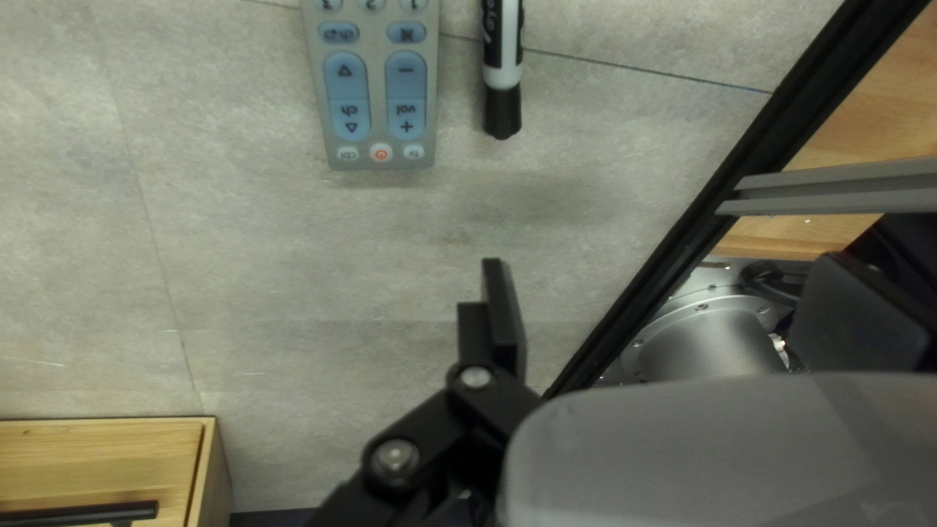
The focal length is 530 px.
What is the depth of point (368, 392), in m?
0.439
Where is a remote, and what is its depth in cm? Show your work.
Pixel: (372, 37)
Edges: (315, 85), (436, 85)
Size in pixels = 436 − 315 = 121 px
Physical size ≈ 4.6 cm
Distance = focal length × physical size / size in pixels = 530 × 4.6 / 121 = 20.1 cm
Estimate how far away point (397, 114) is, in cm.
21.4
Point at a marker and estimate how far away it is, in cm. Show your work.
Pixel: (505, 55)
Edges: (482, 69), (521, 69)
Size in pixels = 521 − 482 = 39 px
Physical size ≈ 1.6 cm
Distance = focal length × physical size / size in pixels = 530 × 1.6 / 39 = 21.7 cm
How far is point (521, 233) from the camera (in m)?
0.311
